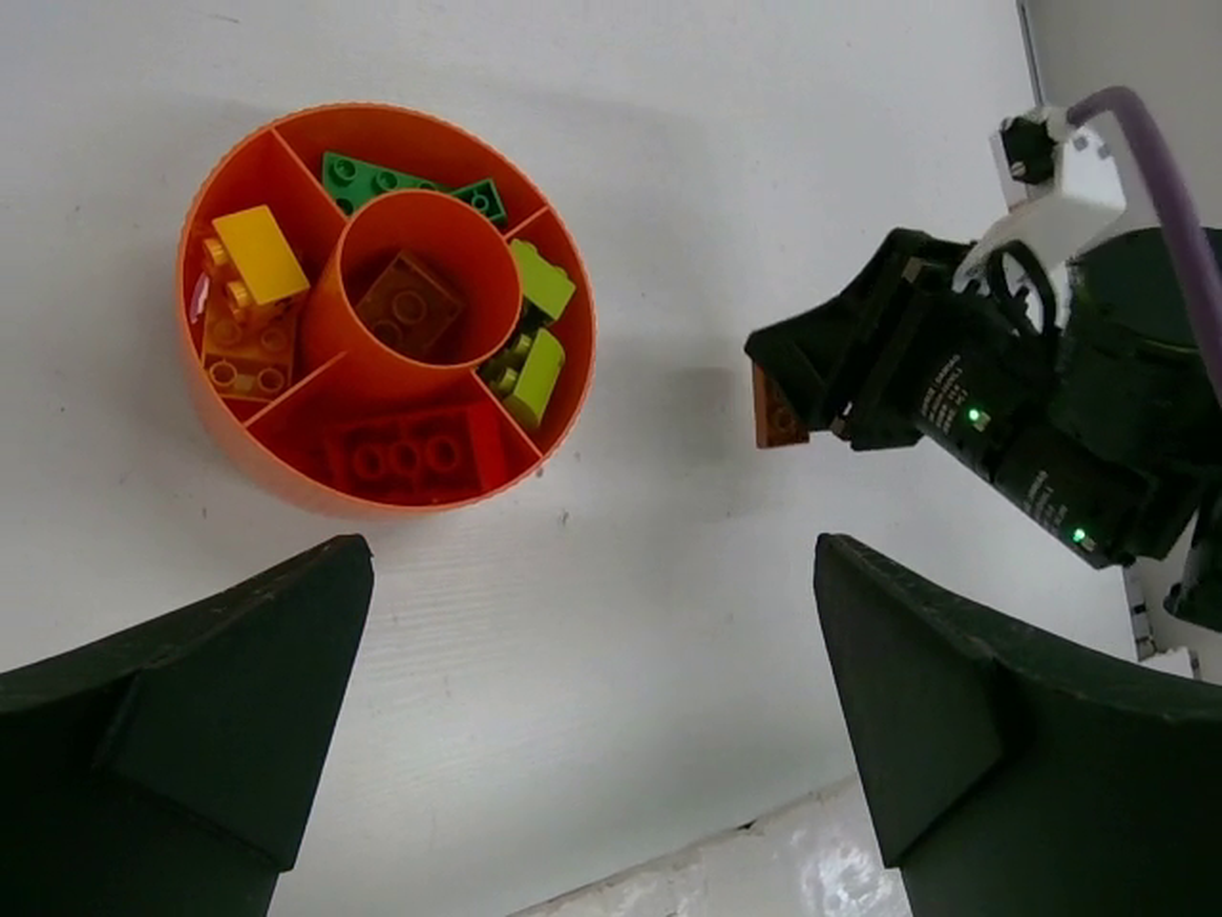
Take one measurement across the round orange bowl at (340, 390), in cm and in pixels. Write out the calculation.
Actual span ≈ 14.8 cm
Edge pixels: (355, 104), (414, 512)
Span in the image = √((414 - 355)² + (512 - 104)²) = 412 px
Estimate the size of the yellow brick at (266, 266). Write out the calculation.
Actual span ≈ 3.1 cm
Edge pixels: (238, 213), (283, 297)
Span in the image = √((283 - 238)² + (297 - 213)²) = 95 px
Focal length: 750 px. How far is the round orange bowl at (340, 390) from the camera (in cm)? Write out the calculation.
Distance from the camera = focal length × actual span / span in the image = 750 × 14.8 / 412 = 26.9 cm
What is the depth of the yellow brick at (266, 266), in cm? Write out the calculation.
Distance from the camera = focal length × actual span / span in the image = 750 × 3.1 / 95 = 24.5 cm
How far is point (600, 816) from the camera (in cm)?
37.7
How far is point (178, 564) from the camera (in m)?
0.297
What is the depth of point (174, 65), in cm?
32.2
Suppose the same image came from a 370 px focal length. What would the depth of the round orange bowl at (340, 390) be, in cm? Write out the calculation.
Distance from the camera = focal length × actual span / span in the image = 370 × 14.8 / 412 = 13.3 cm
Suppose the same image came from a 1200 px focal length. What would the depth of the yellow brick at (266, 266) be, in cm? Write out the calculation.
Distance from the camera = focal length × actual span / span in the image = 1200 × 3.1 / 95 = 39.2 cm
